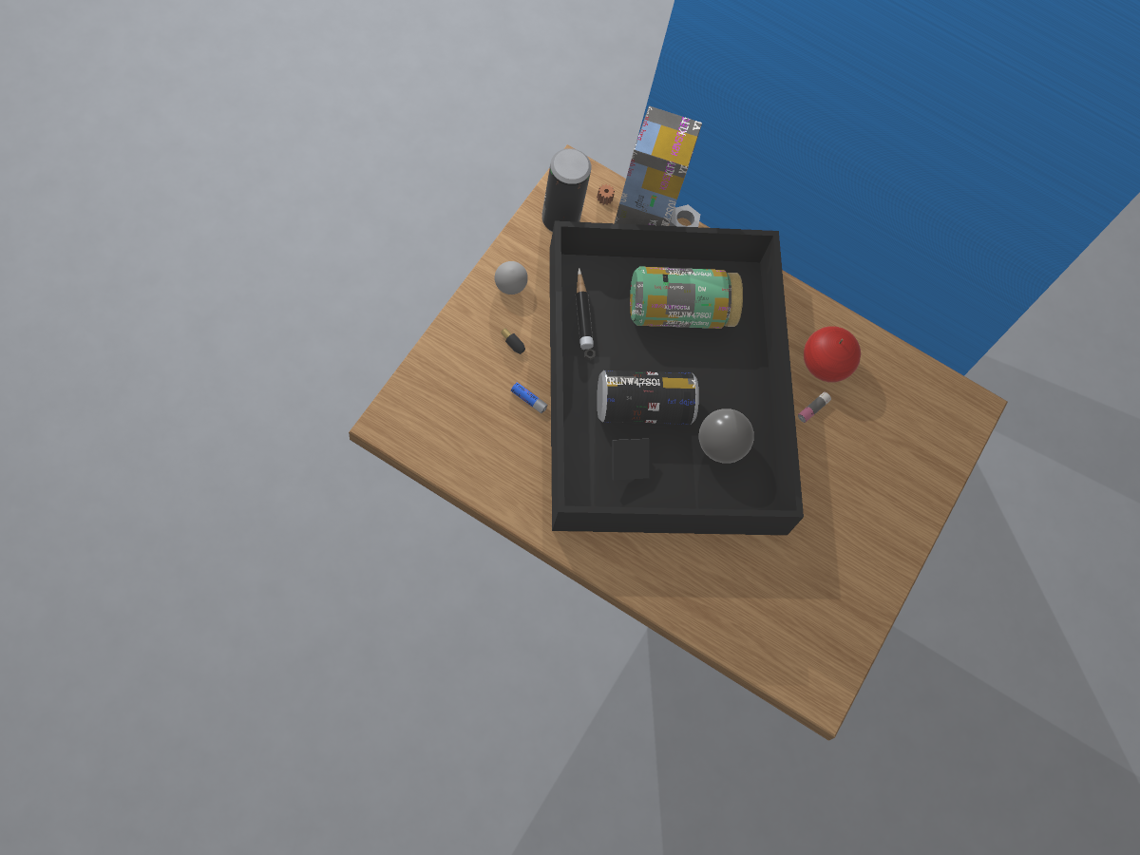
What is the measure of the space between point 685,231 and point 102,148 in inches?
52.70

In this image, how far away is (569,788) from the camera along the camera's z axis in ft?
6.915

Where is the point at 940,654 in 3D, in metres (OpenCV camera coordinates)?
(0.658, 0.402, 2.264)

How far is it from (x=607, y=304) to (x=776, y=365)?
0.240m

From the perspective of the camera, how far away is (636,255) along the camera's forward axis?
1.740 metres

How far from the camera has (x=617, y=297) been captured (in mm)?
1719

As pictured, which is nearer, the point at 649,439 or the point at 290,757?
the point at 649,439

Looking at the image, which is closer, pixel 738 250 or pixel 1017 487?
pixel 738 250

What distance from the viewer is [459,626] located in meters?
2.189

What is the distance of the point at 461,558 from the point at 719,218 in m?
0.781

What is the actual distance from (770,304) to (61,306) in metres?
1.353

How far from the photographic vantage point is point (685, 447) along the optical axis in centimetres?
164.7

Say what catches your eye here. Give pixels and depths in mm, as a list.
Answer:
- ball (726,435): 1588 mm
- battery (814,407): 1677 mm

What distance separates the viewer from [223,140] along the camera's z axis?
8.196 feet

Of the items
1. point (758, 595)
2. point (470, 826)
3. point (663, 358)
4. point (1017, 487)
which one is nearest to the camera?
point (758, 595)

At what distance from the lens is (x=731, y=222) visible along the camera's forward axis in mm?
2346

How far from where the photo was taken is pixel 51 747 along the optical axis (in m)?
2.045

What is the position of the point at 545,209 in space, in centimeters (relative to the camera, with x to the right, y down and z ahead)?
(-3.3, -29.3, 171.6)
